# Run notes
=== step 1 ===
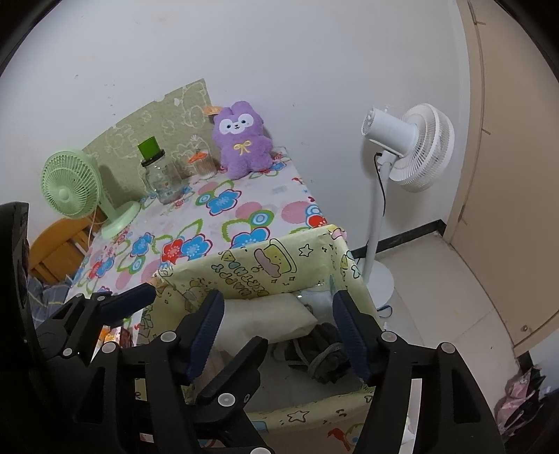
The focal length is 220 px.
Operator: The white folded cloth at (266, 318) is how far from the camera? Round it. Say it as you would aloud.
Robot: Seventeen centimetres
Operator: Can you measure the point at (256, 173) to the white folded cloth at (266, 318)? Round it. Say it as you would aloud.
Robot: Forty-two centimetres
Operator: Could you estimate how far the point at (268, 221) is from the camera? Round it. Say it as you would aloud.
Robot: Thirty-seven centimetres
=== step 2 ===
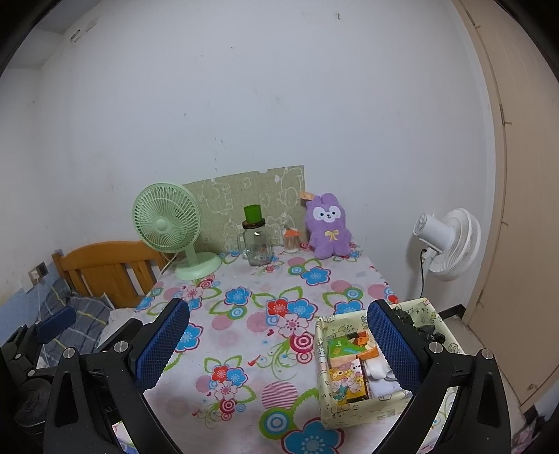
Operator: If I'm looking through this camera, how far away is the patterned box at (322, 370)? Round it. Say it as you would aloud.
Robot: Twenty-two centimetres
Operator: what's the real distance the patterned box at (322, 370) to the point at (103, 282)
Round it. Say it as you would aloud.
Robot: One hundred fourteen centimetres
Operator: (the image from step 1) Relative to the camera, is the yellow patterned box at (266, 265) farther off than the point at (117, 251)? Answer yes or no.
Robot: No
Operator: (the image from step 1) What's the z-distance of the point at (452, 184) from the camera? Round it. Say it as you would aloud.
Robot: Eighty-one centimetres
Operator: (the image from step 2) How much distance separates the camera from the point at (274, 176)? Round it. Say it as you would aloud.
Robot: Seventy-two centimetres
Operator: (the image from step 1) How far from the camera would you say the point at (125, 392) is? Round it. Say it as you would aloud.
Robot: Five centimetres
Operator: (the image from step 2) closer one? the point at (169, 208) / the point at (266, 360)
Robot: The point at (266, 360)
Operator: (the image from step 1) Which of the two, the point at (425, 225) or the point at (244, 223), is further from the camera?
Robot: The point at (425, 225)
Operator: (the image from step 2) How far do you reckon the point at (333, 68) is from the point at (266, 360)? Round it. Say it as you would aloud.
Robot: Eighty-seven centimetres
